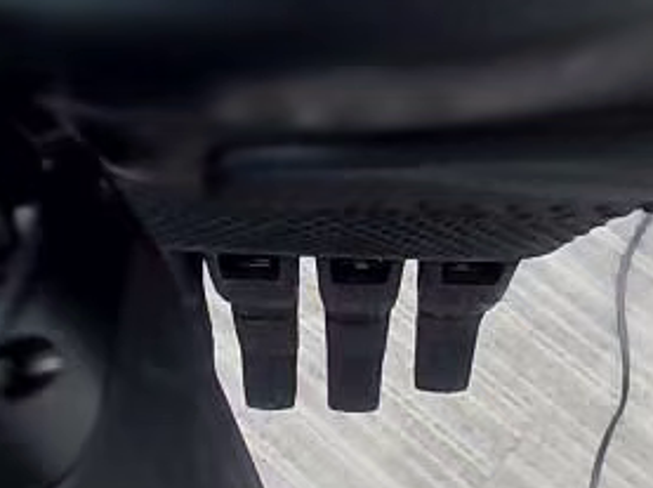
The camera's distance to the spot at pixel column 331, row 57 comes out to 5.5cm.
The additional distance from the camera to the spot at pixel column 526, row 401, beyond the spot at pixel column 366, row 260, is 52.2cm.
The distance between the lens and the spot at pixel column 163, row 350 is 6.5cm.
